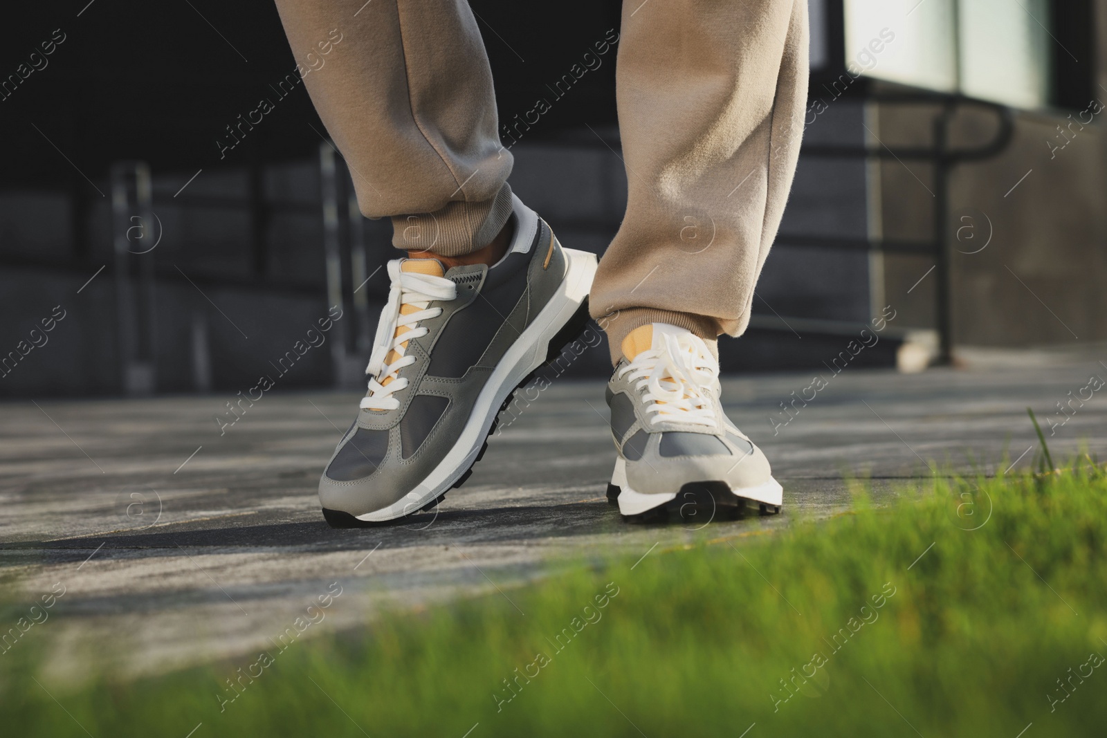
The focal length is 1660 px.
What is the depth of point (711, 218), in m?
1.21
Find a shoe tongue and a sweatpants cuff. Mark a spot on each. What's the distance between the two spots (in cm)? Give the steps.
Shoe tongue: pixel (411, 308), depth ≈ 125.8 cm
Sweatpants cuff: pixel (454, 226), depth ≈ 126.0 cm
Difference across the image ≈ 7.0 cm
Depth difference = 126.0 − 125.8 = 0.2 cm
Straight-line distance = √(difference across the image² + depth difference²) = √(7.0² + 0.2²) = 7.0 cm
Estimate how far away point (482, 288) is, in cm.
127.8
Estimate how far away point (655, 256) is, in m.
1.23
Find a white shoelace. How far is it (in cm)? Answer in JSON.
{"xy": [396, 320], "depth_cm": 125.5}
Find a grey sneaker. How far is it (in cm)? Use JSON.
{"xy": [452, 371], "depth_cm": 124.8}
